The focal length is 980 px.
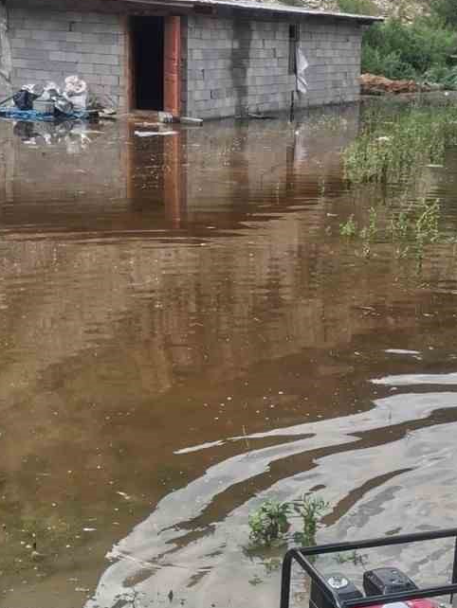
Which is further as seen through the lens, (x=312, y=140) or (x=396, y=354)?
(x=312, y=140)

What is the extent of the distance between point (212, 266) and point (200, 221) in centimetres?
232

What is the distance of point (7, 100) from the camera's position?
23.2 m

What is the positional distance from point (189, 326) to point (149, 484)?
2.65m

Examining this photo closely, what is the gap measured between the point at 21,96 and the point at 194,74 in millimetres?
3949

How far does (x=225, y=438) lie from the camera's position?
5.91 metres

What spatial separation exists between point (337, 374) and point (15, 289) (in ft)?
11.3

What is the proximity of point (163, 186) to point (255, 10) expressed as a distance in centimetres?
1137

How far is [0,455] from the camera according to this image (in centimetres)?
575

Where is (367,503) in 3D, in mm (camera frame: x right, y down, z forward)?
(734, 1050, 5109)

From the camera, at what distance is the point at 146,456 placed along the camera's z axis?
223 inches

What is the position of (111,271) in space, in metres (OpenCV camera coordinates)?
(-1.09, -0.32, 9.59)

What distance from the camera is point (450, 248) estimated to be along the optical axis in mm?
10453

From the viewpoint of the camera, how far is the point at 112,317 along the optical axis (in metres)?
8.12

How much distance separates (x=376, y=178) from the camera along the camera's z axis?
15107 millimetres

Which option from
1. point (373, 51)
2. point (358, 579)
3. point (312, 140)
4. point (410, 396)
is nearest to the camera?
point (358, 579)

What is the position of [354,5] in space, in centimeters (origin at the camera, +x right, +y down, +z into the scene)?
(513, -1220, 3933)

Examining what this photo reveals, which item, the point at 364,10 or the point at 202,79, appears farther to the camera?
the point at 364,10

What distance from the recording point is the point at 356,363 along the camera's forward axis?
709 centimetres

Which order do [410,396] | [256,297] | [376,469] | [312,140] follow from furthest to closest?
[312,140], [256,297], [410,396], [376,469]

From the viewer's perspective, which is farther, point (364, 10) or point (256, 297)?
point (364, 10)

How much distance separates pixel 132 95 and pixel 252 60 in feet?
12.0

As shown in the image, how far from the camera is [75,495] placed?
526 centimetres
